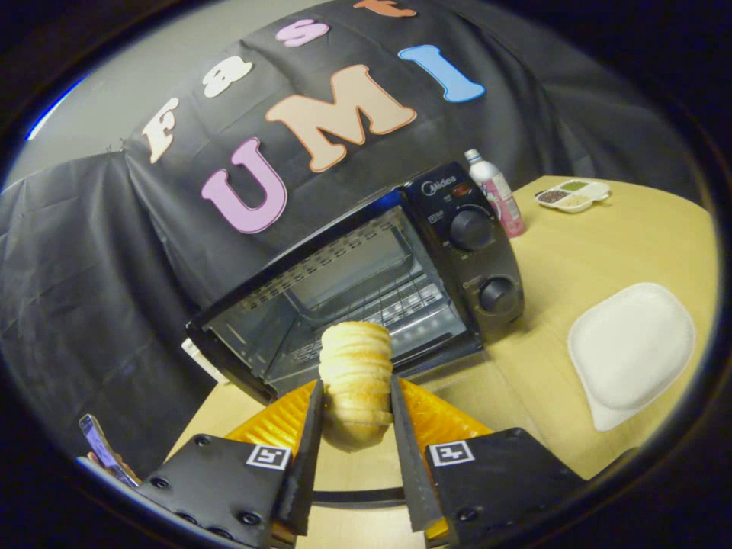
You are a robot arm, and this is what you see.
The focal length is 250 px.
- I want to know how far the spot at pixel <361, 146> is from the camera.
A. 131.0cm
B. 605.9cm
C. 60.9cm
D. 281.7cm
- C
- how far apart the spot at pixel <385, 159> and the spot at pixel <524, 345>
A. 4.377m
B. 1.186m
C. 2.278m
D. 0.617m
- D
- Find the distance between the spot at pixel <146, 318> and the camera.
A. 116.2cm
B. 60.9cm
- B
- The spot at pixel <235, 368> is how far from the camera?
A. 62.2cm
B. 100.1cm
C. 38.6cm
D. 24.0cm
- D
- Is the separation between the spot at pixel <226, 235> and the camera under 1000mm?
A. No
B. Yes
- B
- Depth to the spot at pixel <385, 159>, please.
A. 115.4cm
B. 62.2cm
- B
